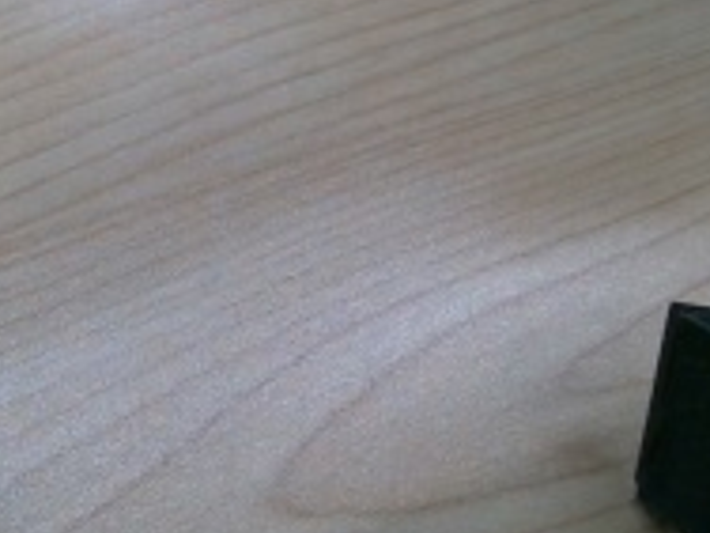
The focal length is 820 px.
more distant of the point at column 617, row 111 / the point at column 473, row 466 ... The point at column 617, row 111.
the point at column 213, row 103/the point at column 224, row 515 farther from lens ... The point at column 213, row 103.
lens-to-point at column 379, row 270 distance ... 11.2 centimetres.
